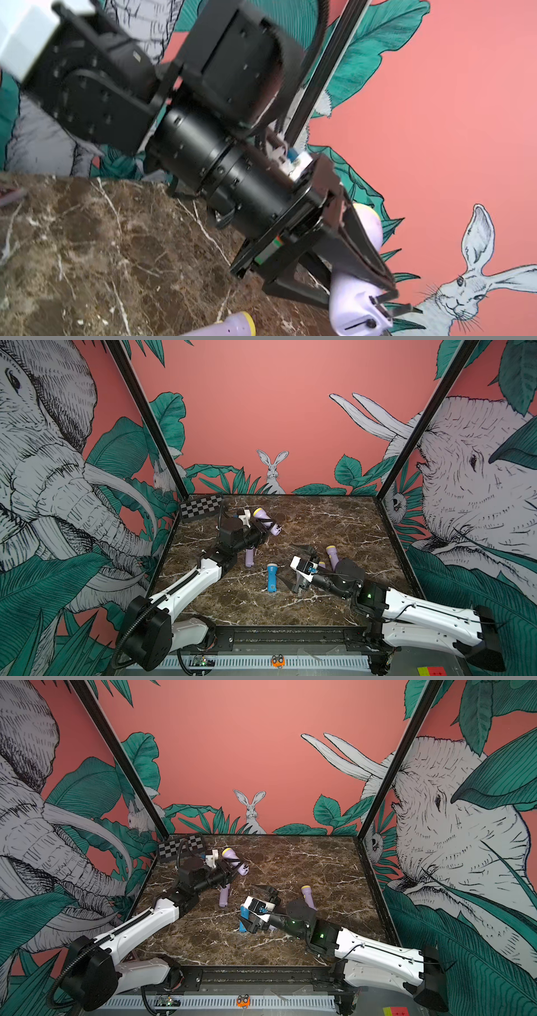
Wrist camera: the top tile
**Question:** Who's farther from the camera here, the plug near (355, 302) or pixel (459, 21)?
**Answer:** pixel (459, 21)

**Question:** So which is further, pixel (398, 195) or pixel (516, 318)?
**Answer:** pixel (398, 195)

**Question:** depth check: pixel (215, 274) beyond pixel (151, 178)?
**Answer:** no

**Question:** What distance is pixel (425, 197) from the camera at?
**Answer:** roughly 65.6 cm

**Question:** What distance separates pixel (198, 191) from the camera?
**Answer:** roughly 21.3 cm

